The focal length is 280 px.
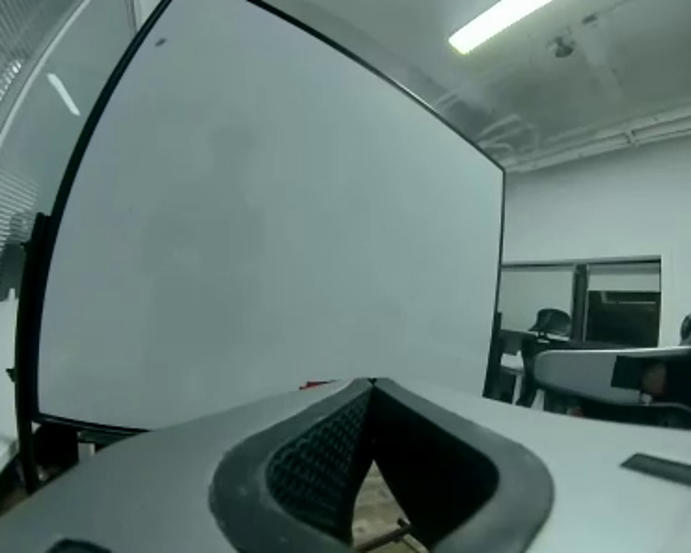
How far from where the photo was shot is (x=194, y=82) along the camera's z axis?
14.81 inches

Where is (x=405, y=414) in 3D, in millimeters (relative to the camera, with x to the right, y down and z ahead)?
(19, 46, 89)

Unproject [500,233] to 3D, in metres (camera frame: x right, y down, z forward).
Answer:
(0.507, -0.134, 0.832)

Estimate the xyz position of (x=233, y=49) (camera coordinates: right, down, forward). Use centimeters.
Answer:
(-21.3, -40.0, 39.9)

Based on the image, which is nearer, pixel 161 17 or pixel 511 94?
pixel 161 17

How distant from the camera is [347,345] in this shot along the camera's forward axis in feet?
1.790

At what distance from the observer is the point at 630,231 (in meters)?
1.702

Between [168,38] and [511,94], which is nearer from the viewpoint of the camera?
[168,38]

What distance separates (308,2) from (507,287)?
3184mm

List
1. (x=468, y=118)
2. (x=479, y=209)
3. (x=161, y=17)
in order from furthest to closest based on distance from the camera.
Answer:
(x=468, y=118)
(x=479, y=209)
(x=161, y=17)

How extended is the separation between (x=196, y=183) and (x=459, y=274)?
63.8 cm

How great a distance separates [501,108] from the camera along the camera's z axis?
2078mm

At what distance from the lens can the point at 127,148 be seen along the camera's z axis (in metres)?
0.340

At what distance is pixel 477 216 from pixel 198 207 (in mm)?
718

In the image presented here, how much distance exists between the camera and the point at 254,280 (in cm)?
45.2

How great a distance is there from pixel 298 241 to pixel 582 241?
276.2 centimetres

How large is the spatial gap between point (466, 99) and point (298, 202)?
2.513 meters

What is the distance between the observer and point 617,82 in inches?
50.68

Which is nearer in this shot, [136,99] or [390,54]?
[136,99]

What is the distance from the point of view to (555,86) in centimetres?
162.0

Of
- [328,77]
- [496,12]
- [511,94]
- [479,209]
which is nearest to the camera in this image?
[328,77]

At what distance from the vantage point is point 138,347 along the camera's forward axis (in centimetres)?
36.5

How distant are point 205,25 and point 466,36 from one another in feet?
5.872
